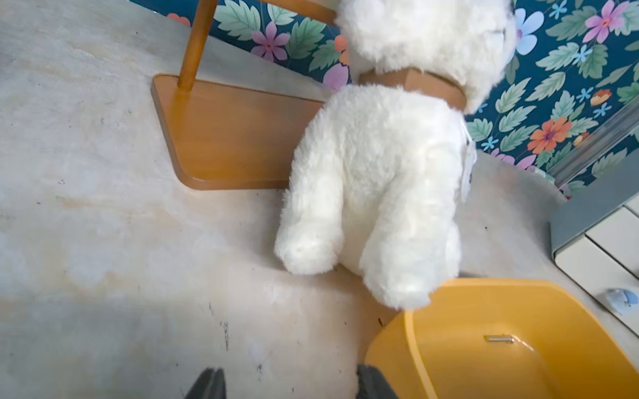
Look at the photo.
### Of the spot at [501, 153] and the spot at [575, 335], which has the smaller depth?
spot at [575, 335]

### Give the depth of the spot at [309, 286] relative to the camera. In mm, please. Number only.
273

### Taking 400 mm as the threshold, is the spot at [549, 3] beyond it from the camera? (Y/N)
Y

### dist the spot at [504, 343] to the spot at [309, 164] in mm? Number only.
252

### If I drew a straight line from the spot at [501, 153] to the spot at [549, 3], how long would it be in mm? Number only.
287

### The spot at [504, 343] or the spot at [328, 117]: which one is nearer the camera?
spot at [328, 117]

